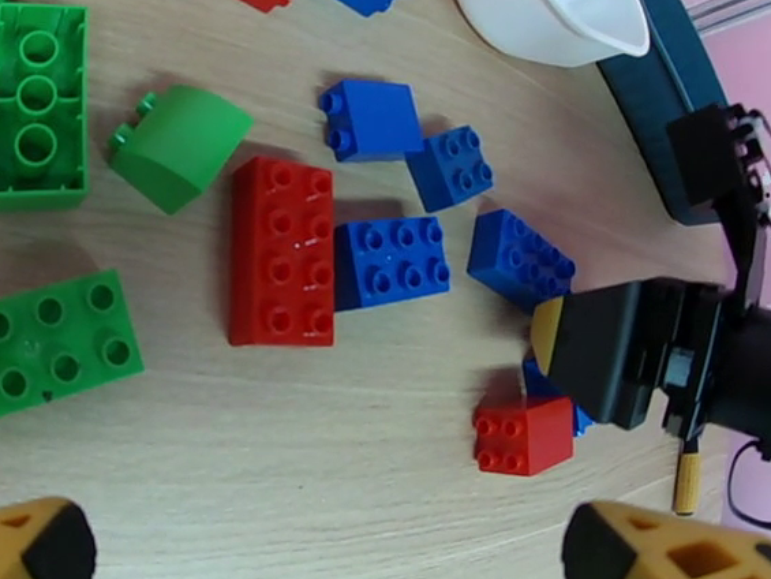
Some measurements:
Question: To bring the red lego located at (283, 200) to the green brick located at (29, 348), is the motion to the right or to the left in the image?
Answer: left

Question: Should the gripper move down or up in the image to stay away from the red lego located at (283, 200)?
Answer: down

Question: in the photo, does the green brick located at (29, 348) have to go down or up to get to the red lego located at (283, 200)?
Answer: up

